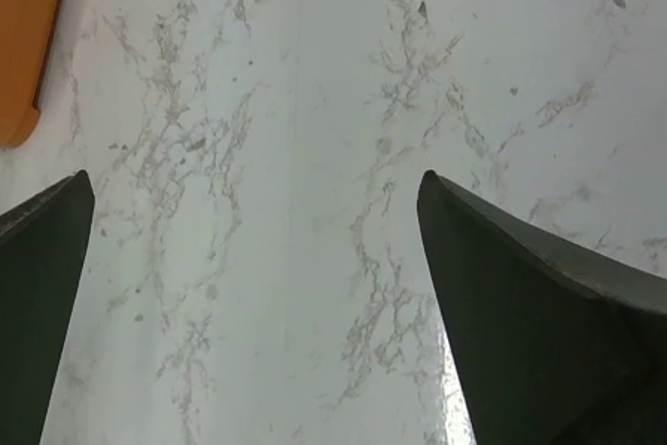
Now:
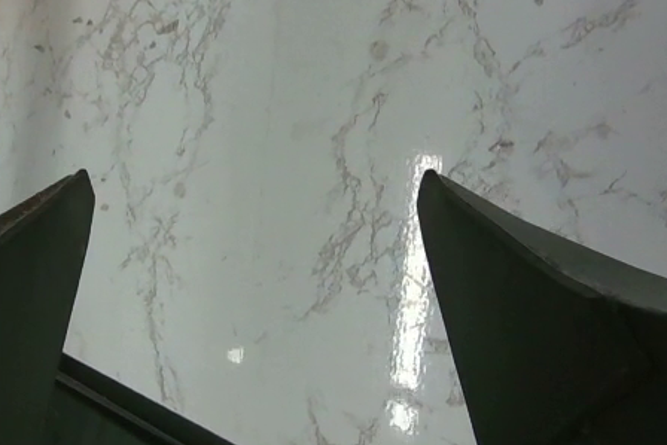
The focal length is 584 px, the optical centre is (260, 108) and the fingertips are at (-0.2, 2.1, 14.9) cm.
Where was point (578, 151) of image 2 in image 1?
[566, 214]
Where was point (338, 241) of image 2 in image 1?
[364, 323]
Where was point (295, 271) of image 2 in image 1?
[325, 359]
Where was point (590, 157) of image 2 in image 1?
[577, 217]
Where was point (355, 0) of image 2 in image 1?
[359, 106]
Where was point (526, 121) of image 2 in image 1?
[518, 192]
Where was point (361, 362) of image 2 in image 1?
[395, 442]
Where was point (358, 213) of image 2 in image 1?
[379, 294]
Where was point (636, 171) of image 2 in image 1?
[619, 226]
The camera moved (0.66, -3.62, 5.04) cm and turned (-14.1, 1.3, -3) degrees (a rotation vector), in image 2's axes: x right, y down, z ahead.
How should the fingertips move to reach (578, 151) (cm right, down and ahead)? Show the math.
In image 1: (566, 214)
Lens distortion: small
Corrected for the turn = (566, 214) rotated by (14.1, -1.3, 3) degrees = (542, 84)
Parallax in y = 84 - 151 = -67 px
Pixels from centre = 84 - 108 = -24 px
Depth = (focal length × move down - pixels from centre × move ahead) / parallax = (584 × (-3.62) - (-24) × 5.04) / (-67) = (-2114.08 - (-120.96)) / (-67) = -1993.12 / (-67) = 29.7 cm
Right of the camera = (x - centre x) × depth / focal length = (578 - 260) × 29.7 / 584 = 16.2 cm
Down from the camera = (y - centre y) × depth / focal length = (151 - 108) × 29.7 / 584 = 2.2 cm
From the fingertips = (right, down, depth) - fingertips = (16.2, 2.2, 29.7) - (-0.2, 2.1, 14.9) = (16.4, 0.1, 14.8) cm
If I closed now, would that point be between the fingertips? no
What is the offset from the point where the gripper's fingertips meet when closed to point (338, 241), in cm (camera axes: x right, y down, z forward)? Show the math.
In image 1: (364, 323)
Lens distortion: small
Corrected for the turn = (364, 323) rotated by (14.1, -1.3, 3) degrees = (338, 175)
Parallax in y = 175 - 241 = -66 px
Pixels from centre = 175 - 108 = 67 px
Depth = (focal length × move down - pixels from centre × move ahead) / parallax = (584 × (-3.62) - 67 × 5.04) / (-66) = (-2114.08 - 337.68) / (-66) = -2451.76 / (-66) = 37.1 cm
Right of the camera = (x - centre x) × depth / focal length = (338 - 260) × 37.1 / 584 = 5.0 cm
Down from the camera = (y - centre y) × depth / focal length = (241 - 108) × 37.1 / 584 = 8.4 cm
From the fingertips = (right, down, depth) - fingertips = (5.0, 8.4, 37.1) - (-0.2, 2.1, 14.9) = (5.2, 6.3, 22.2) cm
If I closed now, would that point be between the fingertips? no
